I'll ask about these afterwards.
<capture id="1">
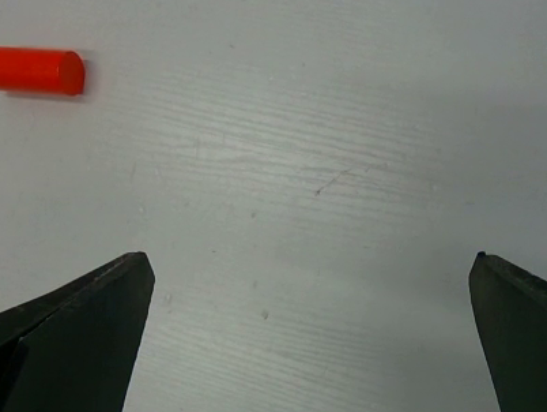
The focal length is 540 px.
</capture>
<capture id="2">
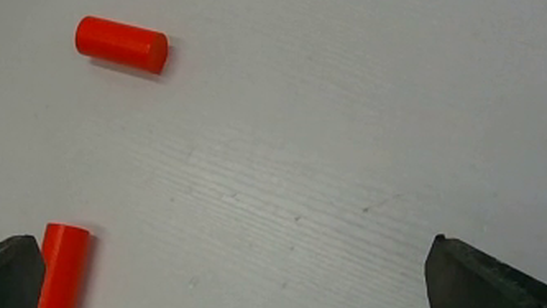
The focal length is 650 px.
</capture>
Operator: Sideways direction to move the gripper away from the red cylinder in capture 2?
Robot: Right
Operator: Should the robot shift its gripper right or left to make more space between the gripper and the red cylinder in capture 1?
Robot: Right
